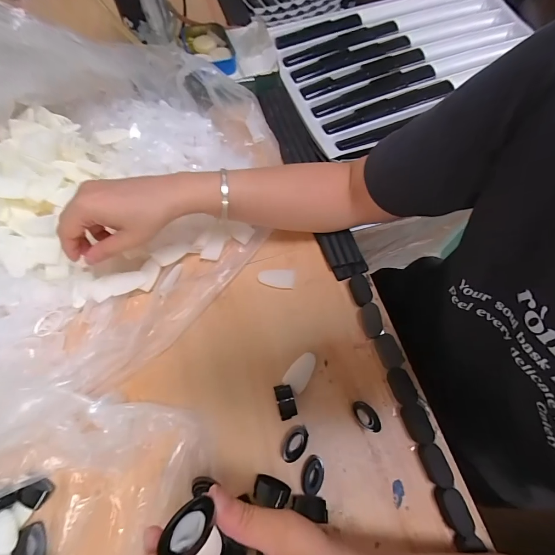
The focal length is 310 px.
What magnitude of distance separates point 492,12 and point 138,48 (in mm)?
740

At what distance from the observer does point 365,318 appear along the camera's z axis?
356 millimetres

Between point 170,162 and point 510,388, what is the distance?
54.6 centimetres

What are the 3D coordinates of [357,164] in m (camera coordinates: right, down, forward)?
(0.092, -0.131, 0.357)

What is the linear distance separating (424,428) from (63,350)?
15.53 inches

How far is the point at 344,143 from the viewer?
0.491 meters

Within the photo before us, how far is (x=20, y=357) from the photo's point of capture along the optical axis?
0.334 meters

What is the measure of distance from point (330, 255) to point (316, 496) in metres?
0.252

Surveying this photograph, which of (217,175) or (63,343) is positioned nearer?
(217,175)

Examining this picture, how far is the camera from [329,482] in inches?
11.90

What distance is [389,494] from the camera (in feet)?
0.987

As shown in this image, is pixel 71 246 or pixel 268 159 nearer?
pixel 71 246

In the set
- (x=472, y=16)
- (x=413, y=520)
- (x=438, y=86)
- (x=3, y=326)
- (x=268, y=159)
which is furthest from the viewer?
(x=472, y=16)

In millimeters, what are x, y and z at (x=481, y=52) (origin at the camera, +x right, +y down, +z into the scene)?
(391, -431, 595)

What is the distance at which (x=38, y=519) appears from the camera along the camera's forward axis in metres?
0.292

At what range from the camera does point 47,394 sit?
0.294 metres

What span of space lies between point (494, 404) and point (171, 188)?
18.39 inches

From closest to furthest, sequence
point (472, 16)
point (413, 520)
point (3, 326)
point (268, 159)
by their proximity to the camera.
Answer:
point (413, 520), point (3, 326), point (268, 159), point (472, 16)

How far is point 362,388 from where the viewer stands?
33.9cm

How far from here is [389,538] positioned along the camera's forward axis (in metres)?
0.290

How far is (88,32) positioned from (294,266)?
30.04 inches

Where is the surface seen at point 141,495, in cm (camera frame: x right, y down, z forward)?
(-12.8, 20.5, 29.1)
